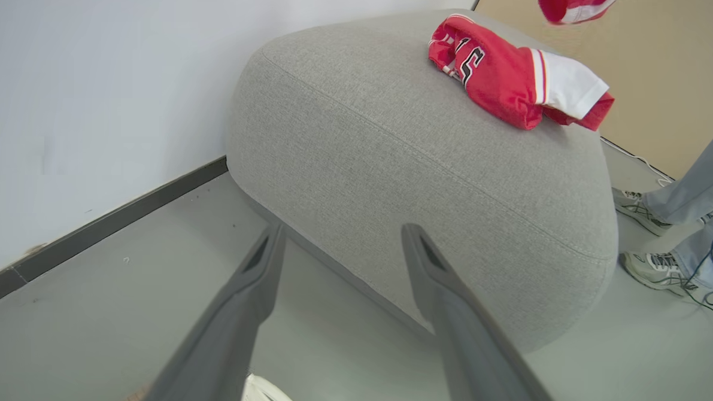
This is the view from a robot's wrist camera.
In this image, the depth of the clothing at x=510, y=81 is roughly 0.350 metres.
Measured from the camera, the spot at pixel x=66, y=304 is 0.400 metres away.
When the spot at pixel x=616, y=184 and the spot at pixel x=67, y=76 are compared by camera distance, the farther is the spot at pixel x=616, y=184.
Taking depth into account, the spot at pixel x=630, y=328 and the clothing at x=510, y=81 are 0.802 metres apart.
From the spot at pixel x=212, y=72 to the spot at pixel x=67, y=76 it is 0.209 metres.
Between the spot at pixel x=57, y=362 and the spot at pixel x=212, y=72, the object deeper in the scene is the spot at pixel x=212, y=72.
